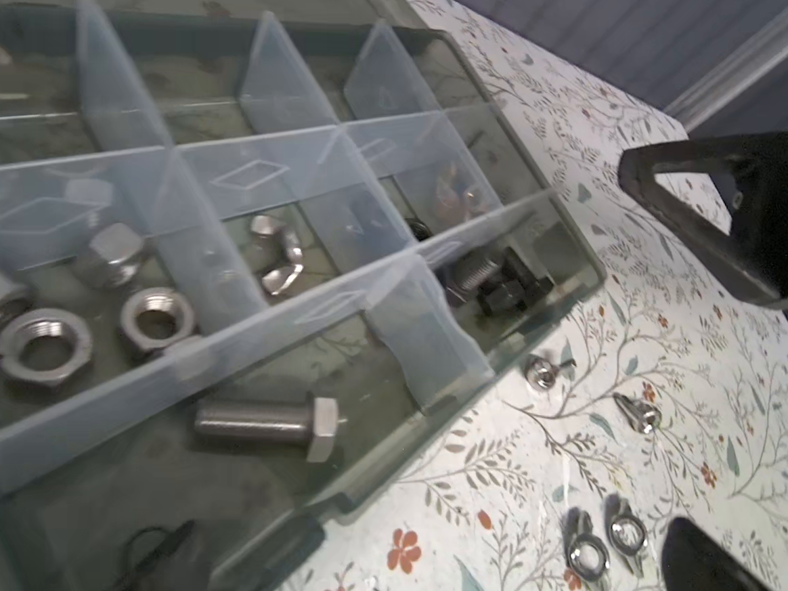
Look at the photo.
> gripper to the silver bolt at (302, 424): go left or go right?
left
> Depth estimate for the silver bolt at (302, 424), please. Roughly is fine.
17 cm
